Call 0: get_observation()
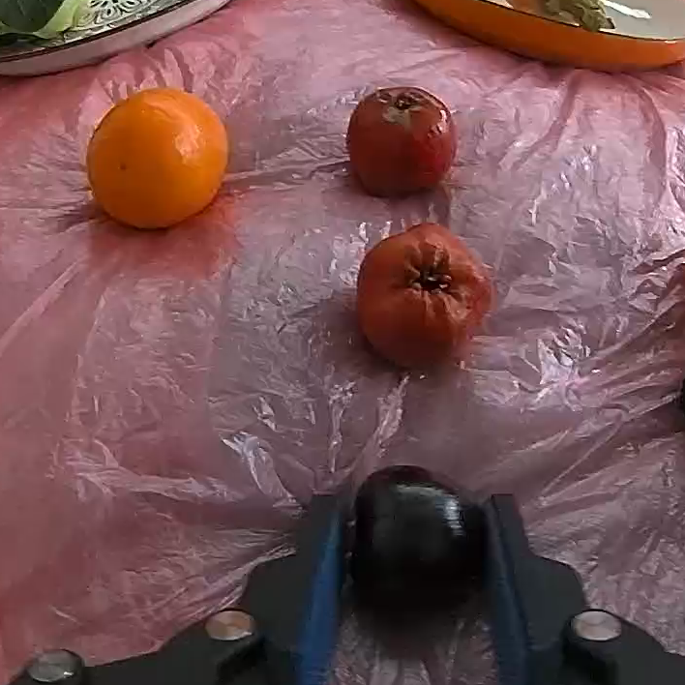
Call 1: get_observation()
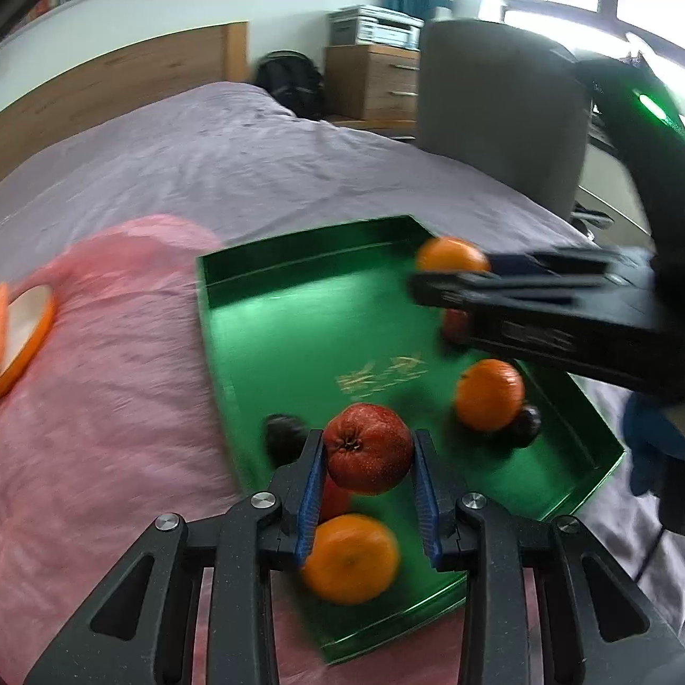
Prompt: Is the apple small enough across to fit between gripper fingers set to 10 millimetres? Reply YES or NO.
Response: NO

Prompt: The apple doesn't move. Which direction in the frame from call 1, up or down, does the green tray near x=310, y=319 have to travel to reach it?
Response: down

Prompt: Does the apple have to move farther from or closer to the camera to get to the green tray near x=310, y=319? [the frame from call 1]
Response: farther

